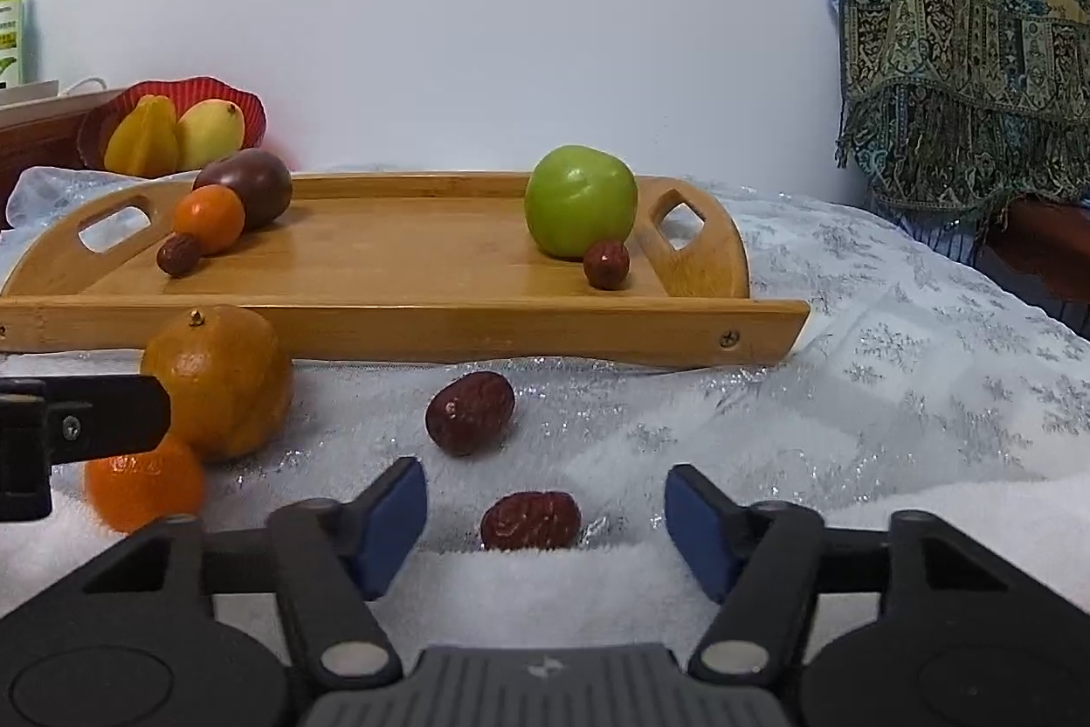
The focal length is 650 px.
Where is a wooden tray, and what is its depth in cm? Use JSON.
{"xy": [378, 268], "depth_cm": 31.9}
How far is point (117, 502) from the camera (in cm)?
14.4
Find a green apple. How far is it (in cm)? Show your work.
Pixel: (582, 193)
Edges: (524, 202), (637, 202)
Apparent size = 637 - 524 = 113 px
Actual size: about 5.7 cm
Depth = focal length * actual size / apparent size = 650 * 5.7 / 113 = 32.8 cm
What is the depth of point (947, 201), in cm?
64.9
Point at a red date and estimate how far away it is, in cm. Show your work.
Pixel: (543, 521)
Edges: (481, 521), (581, 521)
Apparent size = 581 - 481 = 100 px
Actual size: about 2.6 cm
Depth = focal length * actual size / apparent size = 650 * 2.6 / 100 = 16.9 cm
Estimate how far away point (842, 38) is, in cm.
70.7
